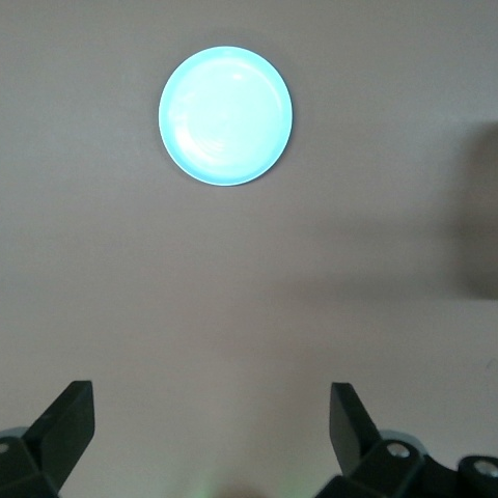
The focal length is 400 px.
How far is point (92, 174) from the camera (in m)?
0.599
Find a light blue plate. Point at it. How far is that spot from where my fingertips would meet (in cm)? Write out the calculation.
Where the fingertips would meet: pixel (211, 405), depth: about 16.4 cm
Light blue plate: pixel (225, 103), depth: about 56.2 cm
Forward = object depth - fingertip depth = 56.2 - 16.4 = 39.8 cm
Right of the fingertips: about -0.5 cm
Down from the fingertips: about -27.3 cm
Straight-line distance = sqrt(forward^2 + right^2 + down^2) = sqrt(39.8^2 + (-0.5)^2 + (-27.3)^2) = 48.3 cm
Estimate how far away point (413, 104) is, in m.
0.556
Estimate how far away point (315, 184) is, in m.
0.584
